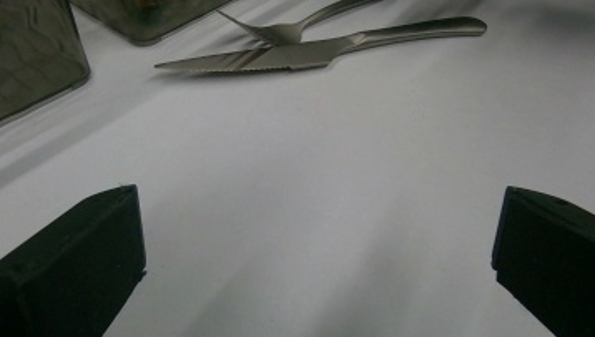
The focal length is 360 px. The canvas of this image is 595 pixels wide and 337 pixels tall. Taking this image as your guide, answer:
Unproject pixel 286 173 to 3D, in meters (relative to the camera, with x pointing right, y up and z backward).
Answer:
(-0.005, -0.002, -0.164)

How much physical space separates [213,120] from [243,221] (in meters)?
0.059

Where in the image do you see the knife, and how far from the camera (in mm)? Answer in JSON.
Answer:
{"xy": [308, 53], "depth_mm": 219}

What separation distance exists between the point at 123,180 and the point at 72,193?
0.020m

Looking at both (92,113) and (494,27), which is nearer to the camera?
(92,113)

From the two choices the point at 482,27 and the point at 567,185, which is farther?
the point at 482,27

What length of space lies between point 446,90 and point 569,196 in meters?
0.086

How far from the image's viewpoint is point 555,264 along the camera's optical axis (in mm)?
71

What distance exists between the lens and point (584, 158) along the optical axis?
7.96 inches

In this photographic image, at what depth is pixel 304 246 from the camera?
5.63 inches

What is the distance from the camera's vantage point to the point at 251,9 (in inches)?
9.73

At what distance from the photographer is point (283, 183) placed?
0.160 m

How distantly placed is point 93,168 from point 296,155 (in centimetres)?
8.9

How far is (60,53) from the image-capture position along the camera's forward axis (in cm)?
16.3

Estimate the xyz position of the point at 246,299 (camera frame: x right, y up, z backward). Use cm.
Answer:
(-1.8, -4.7, -12.7)

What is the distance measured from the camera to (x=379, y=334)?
126 mm

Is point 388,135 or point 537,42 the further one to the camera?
point 537,42

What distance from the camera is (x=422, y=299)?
0.450 feet
